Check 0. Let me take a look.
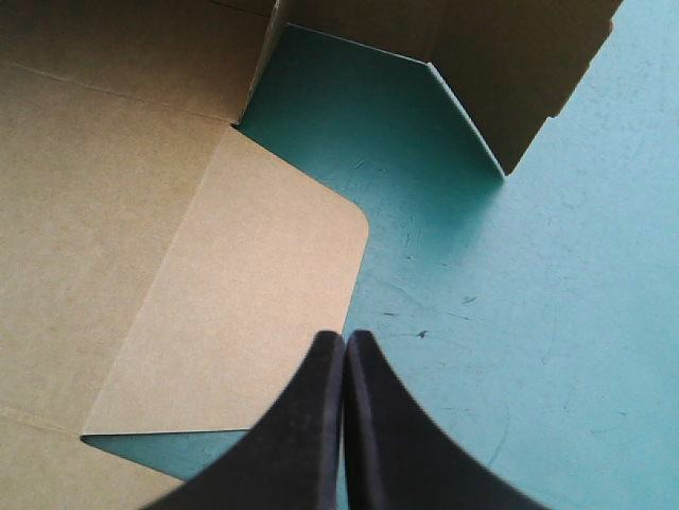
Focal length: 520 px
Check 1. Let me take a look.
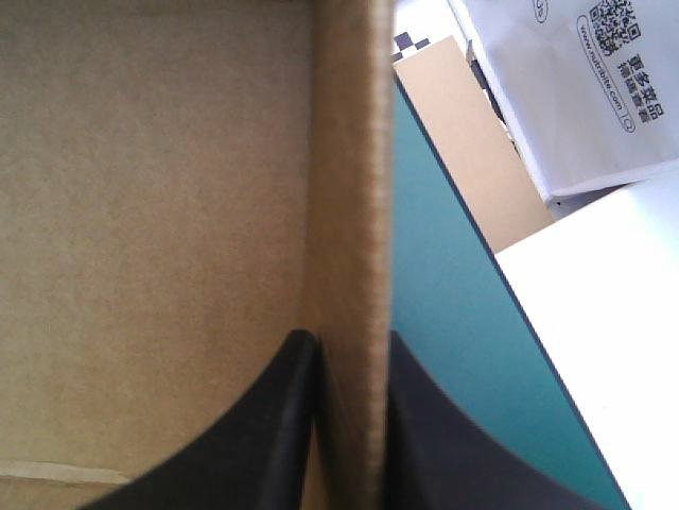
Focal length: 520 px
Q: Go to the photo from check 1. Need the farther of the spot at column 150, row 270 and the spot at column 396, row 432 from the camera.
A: spot at column 150, row 270
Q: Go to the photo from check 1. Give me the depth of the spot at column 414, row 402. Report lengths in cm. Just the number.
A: 8.8
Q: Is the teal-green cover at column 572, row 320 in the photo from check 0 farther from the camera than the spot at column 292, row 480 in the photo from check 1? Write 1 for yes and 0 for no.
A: 1
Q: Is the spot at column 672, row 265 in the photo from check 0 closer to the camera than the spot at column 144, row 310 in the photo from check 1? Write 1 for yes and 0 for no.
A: 0
